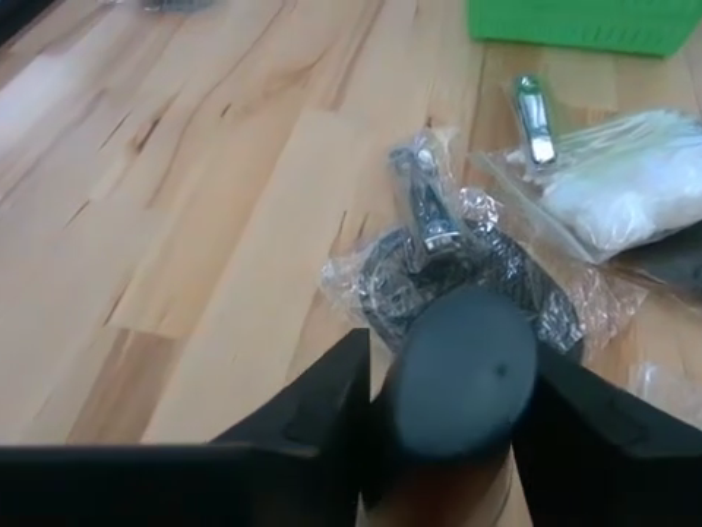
Estimate depth: the spot at pixel column 66, row 341. [mm] 204 mm
Find the real distance, not the image one, between the spot at pixel column 356, row 233 and the spot at pixel column 152, row 382. [mm] 103 mm
Estimate the camera's range to the spot at pixel column 588, row 423. [mm] 62 mm
The spot at pixel column 66, row 341 is how far from the spot at pixel column 636, row 281 (mm)? 238 mm
Give me the range from the camera to the spot at pixel column 356, row 233. [mm] 220 mm
Could you check if the spot at pixel column 337, row 85 is closer to the camera than 520 mm? Yes or no? yes
What's the distance to the spot at pixel column 636, row 281 from the camera position (mm)? 189 mm
